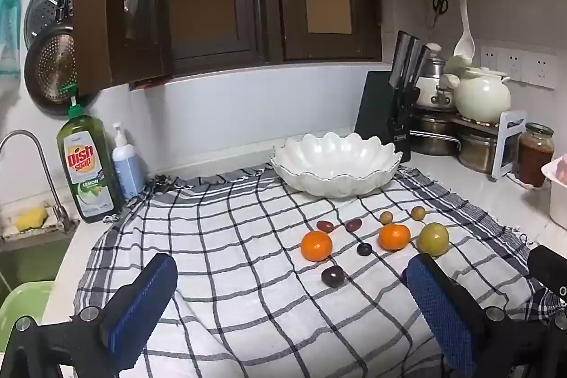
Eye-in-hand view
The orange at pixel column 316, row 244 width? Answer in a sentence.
In reality, the orange at pixel column 316, row 244 is 44 mm wide.
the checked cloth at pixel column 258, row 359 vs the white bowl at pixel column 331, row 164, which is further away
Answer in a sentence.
Comparing the white bowl at pixel column 331, row 164 and the checked cloth at pixel column 258, row 359, the more distant object is the white bowl.
